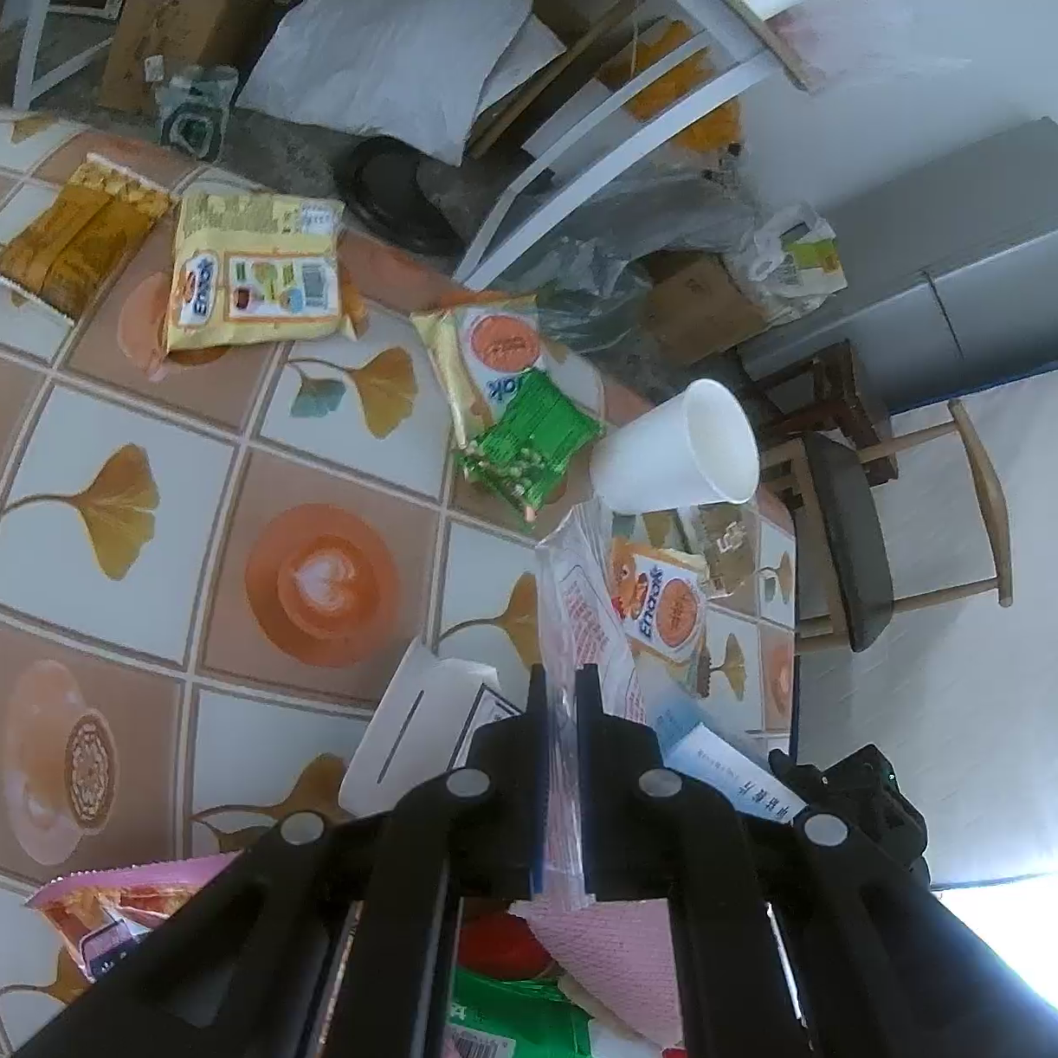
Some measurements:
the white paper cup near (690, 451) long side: 4 inches
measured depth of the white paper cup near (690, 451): 10 inches
